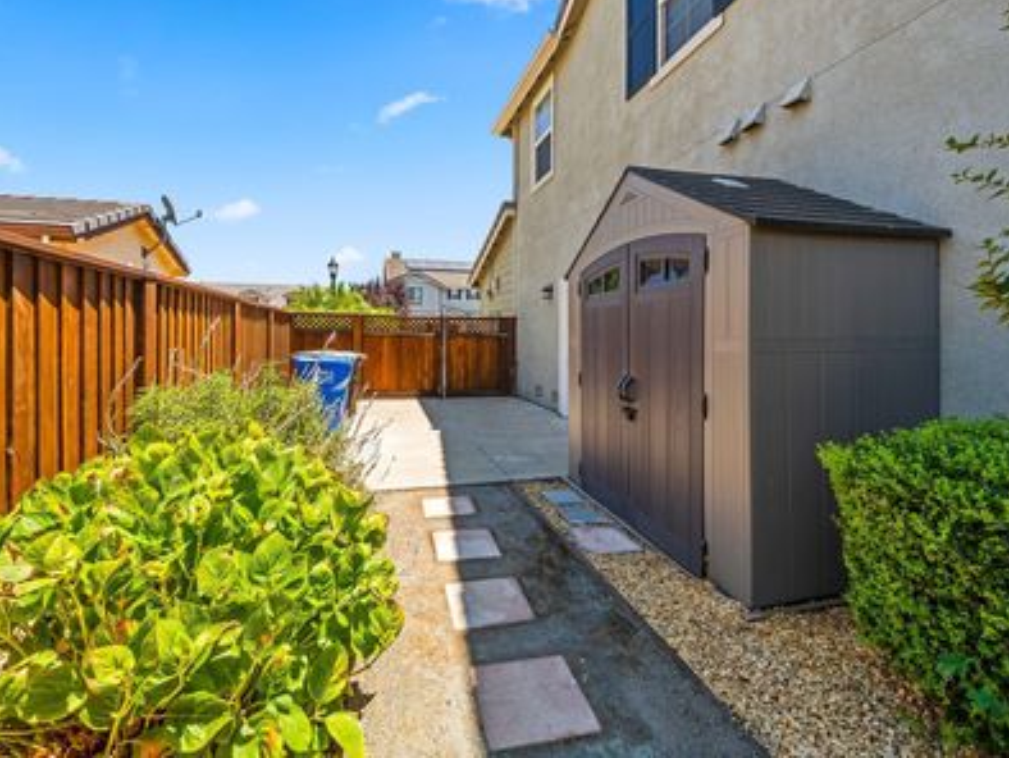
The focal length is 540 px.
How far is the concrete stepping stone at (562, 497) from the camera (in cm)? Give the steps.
Edge pixels: (543, 496), (581, 496)
Physical size ~ 35.0 cm
Size in pixels = 581 - 543 = 38 px
Depth = focal length * physical size / size in pixels = 540 * 35.0 / 38 = 497.4 cm
